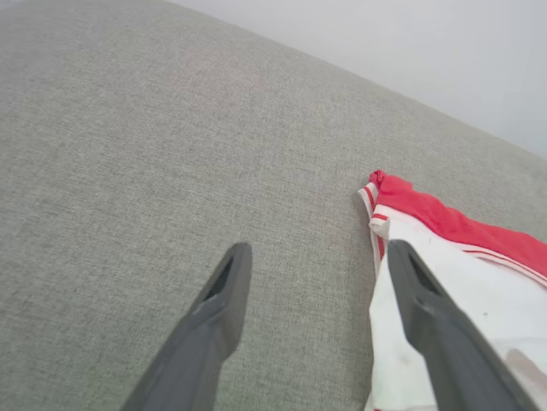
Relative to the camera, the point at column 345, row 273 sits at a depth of twenty centimetres.
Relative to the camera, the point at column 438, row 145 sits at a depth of thirty-three centimetres.
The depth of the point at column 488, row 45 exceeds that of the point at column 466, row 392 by forty-seven centimetres.
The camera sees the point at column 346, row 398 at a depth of sixteen centimetres.
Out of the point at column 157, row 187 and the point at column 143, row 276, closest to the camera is the point at column 143, row 276.
